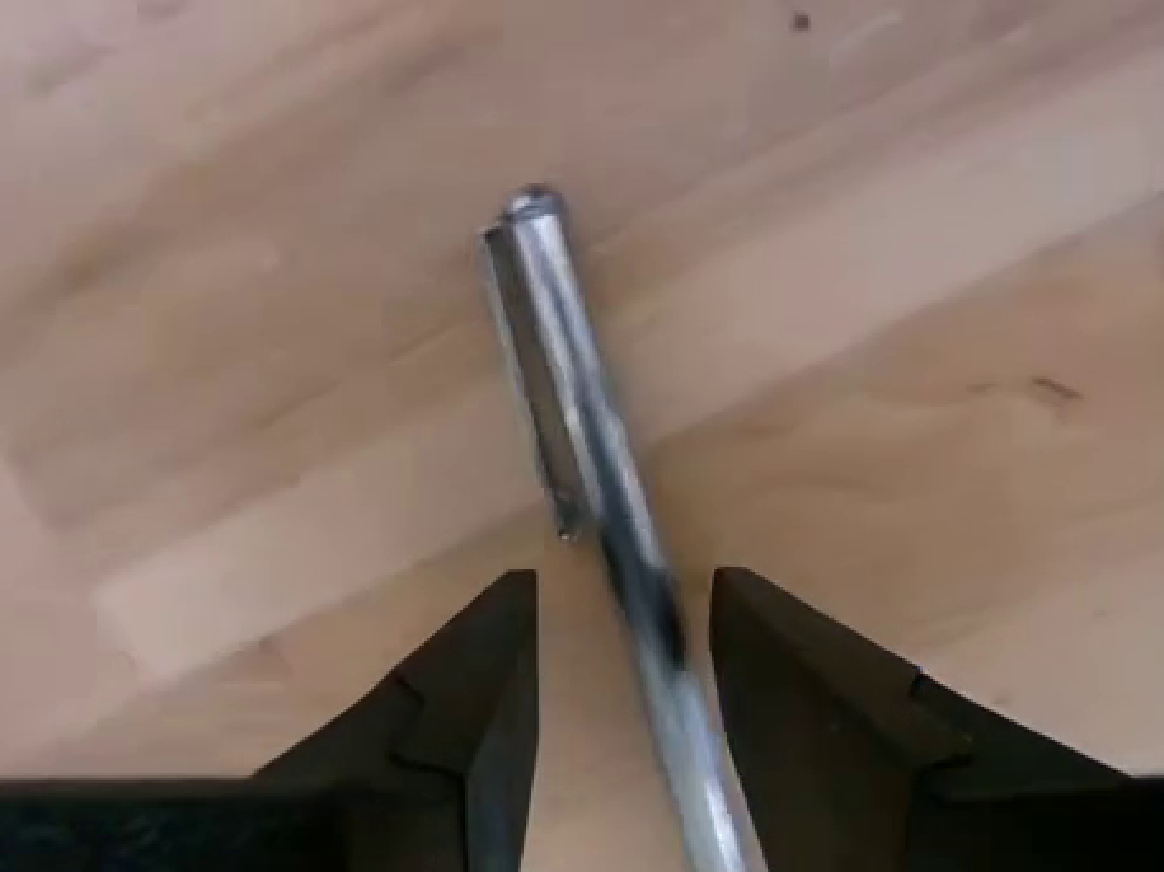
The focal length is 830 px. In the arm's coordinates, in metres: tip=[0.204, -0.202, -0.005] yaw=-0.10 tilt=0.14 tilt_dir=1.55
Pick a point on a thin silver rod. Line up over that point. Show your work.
Thin silver rod: at (580, 436)
Where the gripper would land: (626, 607)
Gap right in the picture ≈ -0.006 m
Gap up in the picture ≈ 0.022 m
Picture right, in the arm's axes = (cos(yaw), sin(yaw)) = (cos(-0.10), sin(-0.10)) = (0.995, -0.100)
Picture up, in the arm's axes = (-sin(yaw), cos(yaw)) = (0.100, 0.995)
Move = gap right · picture right + gap up · picture up = -0.006 · (0.995, -0.100) + 0.022 · (0.100, 0.995) = (-0.004, 0.022) m
Target = tip + move = (0.204, -0.202) + (-0.004, 0.022) = (0.200, -0.180) m
Length of the move = √((-0.004)² + 0.022²) = 0.022 m
Lined up already (within 0.02 m)? 0.022 ≥ 0.02, so no
